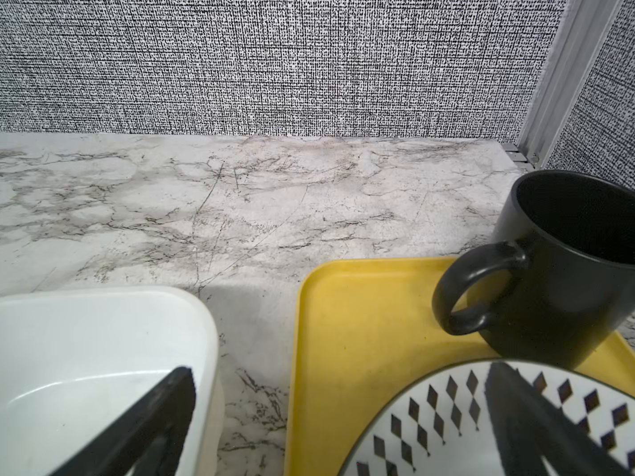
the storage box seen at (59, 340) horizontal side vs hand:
Left.
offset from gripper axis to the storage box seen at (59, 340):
174 millimetres left; 60 millimetres down.
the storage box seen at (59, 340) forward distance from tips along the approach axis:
70 millimetres.
